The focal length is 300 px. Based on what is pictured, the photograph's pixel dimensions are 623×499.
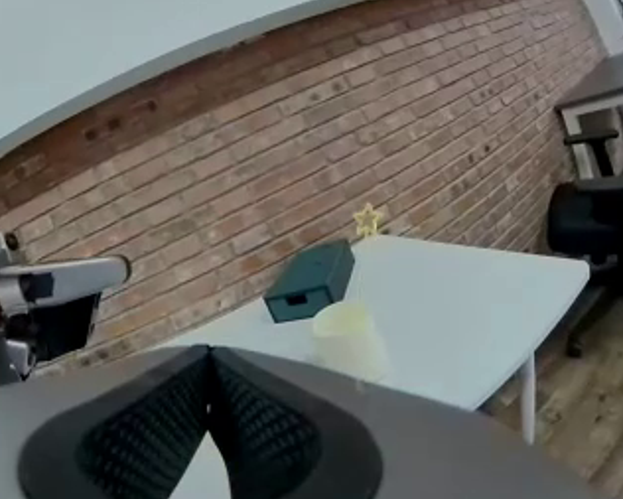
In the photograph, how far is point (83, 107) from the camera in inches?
21.64

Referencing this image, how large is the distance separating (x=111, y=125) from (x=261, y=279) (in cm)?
61.1

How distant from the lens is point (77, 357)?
0.678m

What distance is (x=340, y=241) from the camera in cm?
79.6

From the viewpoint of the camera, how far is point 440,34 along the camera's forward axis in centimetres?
99.1

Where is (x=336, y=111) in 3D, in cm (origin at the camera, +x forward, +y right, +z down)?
(86.4, 9.0, -40.9)

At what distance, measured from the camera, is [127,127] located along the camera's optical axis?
0.650m

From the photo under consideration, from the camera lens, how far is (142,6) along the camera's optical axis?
1.648 feet

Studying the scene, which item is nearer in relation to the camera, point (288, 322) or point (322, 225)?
point (288, 322)

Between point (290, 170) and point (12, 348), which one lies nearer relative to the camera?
point (12, 348)

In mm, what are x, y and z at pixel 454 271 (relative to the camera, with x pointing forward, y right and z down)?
(581, 270, 44)

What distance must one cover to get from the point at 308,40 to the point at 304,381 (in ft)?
3.231

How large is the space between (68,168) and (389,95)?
1.018 metres

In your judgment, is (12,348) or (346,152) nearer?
(12,348)

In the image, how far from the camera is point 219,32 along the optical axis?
58.9cm

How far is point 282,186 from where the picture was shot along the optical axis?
2.729ft

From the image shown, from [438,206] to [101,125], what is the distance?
3.595ft

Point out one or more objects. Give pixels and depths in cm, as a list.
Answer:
- yellow star [365, 221]: 45.3 cm
- cup [346, 338]: 39.6 cm
